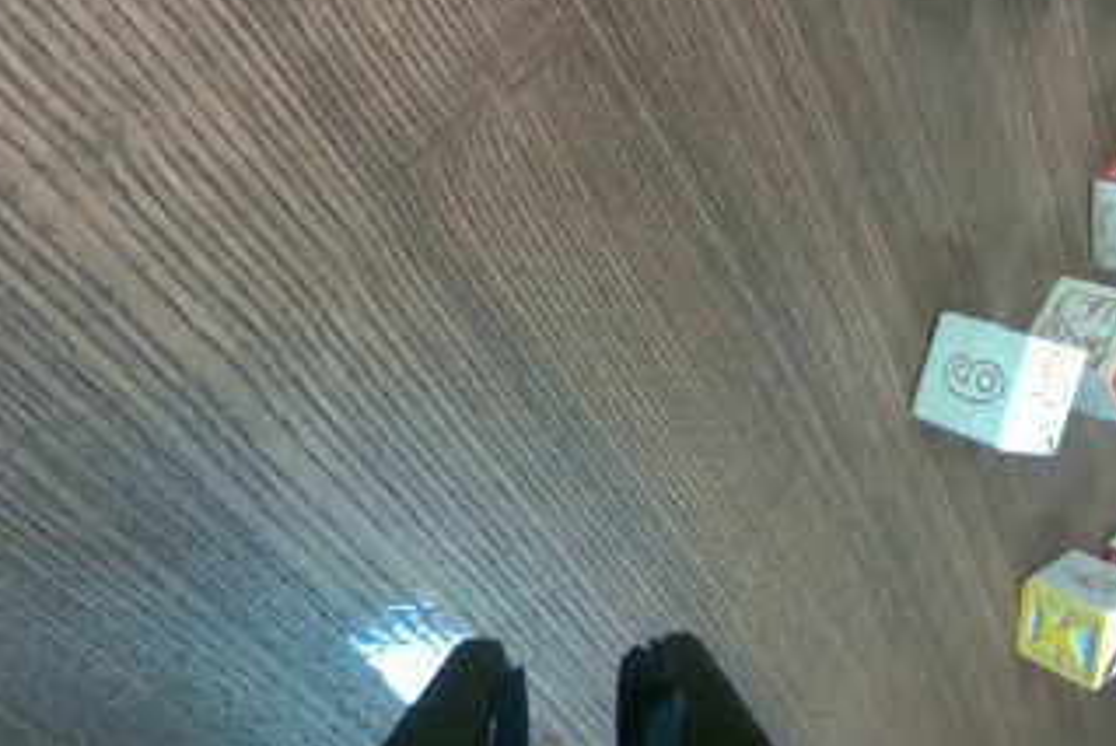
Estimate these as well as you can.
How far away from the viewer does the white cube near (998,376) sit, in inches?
11.5 in

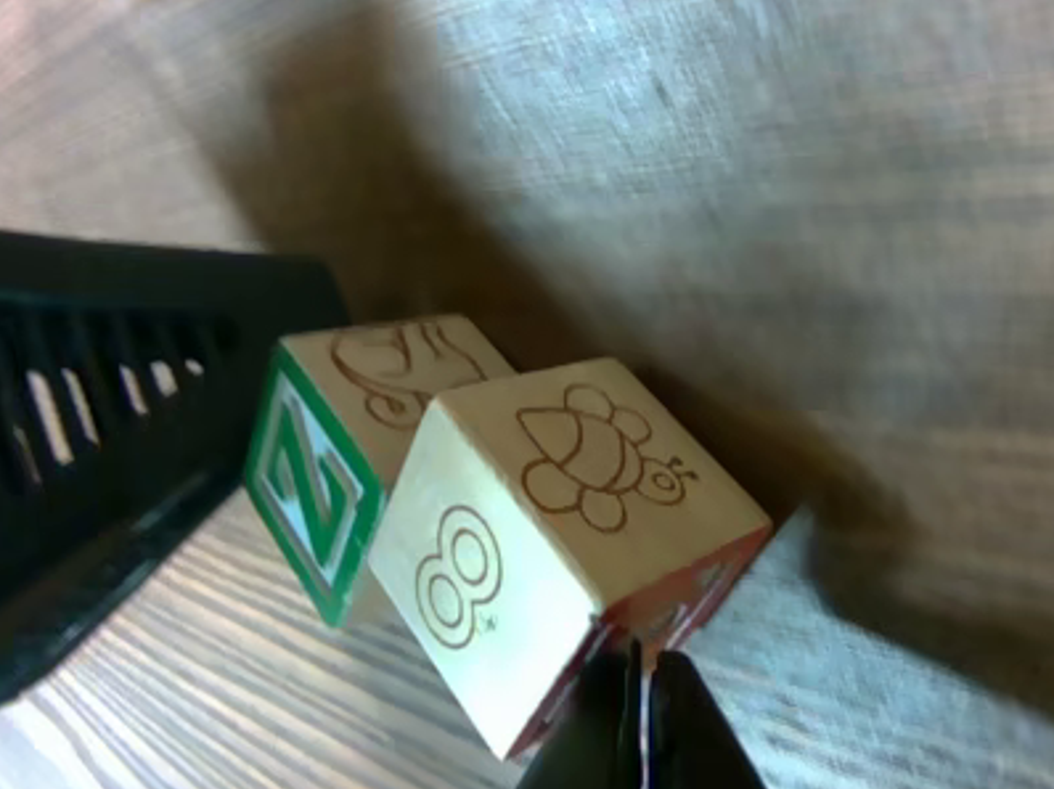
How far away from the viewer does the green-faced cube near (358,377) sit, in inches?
4.4 in

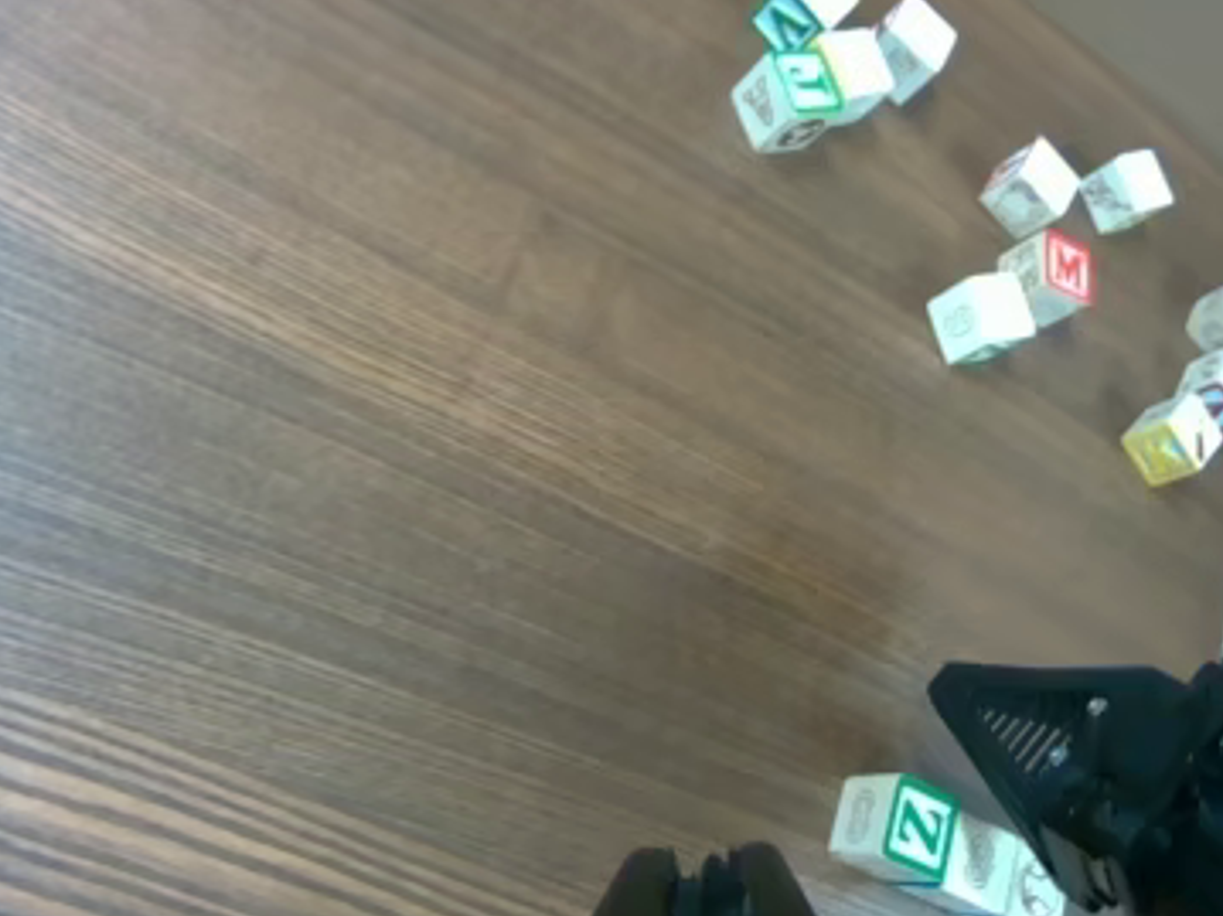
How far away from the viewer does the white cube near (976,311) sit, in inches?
18.5 in

